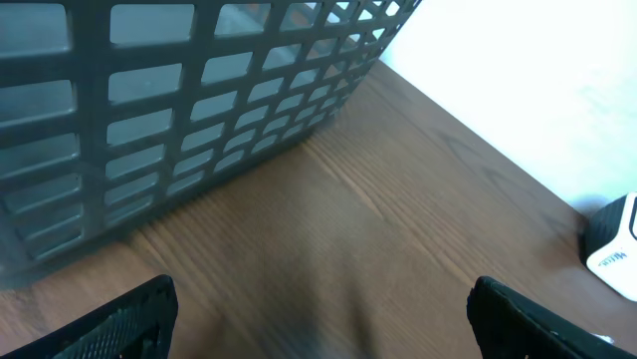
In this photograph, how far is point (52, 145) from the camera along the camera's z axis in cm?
20.6

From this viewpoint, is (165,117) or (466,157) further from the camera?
(466,157)

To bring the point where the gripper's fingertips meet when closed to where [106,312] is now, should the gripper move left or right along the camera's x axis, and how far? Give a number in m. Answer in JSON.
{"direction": "left", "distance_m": 0.045}

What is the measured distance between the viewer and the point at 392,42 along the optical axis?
1.930 feet

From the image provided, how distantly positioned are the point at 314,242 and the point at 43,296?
179 millimetres

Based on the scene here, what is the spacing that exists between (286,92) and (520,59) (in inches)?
18.16

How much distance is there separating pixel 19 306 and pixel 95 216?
6.9cm

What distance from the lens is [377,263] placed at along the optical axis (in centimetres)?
29.2

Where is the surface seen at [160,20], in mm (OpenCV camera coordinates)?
(-174, -173, 348)

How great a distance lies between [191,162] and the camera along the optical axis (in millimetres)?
189

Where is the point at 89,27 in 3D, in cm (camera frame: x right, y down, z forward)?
(-6.1, -4.0, 8.4)

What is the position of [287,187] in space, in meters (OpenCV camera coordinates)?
(-0.032, 0.007, 0.304)

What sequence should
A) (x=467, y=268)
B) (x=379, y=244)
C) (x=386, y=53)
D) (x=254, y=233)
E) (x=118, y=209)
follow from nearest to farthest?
(x=118, y=209), (x=254, y=233), (x=379, y=244), (x=467, y=268), (x=386, y=53)

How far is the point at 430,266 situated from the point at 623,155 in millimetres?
415

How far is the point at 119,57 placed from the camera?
9.6 cm

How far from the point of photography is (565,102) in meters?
0.494

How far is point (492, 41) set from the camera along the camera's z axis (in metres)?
0.506

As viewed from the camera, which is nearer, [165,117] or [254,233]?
[165,117]

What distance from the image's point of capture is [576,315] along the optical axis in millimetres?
368

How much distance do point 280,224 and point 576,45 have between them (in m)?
0.496

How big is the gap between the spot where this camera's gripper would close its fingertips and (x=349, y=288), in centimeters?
17.8

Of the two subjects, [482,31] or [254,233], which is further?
[482,31]

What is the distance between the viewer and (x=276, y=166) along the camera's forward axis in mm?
317

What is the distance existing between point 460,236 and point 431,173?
97 mm

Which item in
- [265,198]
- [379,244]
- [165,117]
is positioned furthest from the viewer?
[379,244]

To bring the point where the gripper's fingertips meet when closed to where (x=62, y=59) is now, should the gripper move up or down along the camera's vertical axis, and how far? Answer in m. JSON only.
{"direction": "up", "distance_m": 0.066}

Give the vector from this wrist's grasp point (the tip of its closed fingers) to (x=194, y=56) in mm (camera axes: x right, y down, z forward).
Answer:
(-46, -79, 23)
